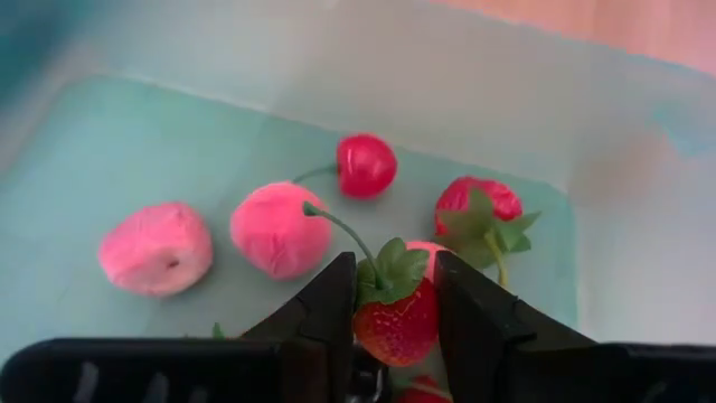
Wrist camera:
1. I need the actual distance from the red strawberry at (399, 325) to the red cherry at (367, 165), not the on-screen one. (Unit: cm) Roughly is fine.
The red strawberry at (399, 325) and the red cherry at (367, 165) are 6 cm apart.
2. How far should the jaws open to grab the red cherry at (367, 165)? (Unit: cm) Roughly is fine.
Edge to edge, the red cherry at (367, 165) spans 2 cm.
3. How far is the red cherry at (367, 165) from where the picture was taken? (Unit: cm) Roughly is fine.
The red cherry at (367, 165) is at a depth of 13 cm.
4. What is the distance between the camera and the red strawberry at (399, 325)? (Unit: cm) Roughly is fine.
The range from the camera to the red strawberry at (399, 325) is 9 cm.
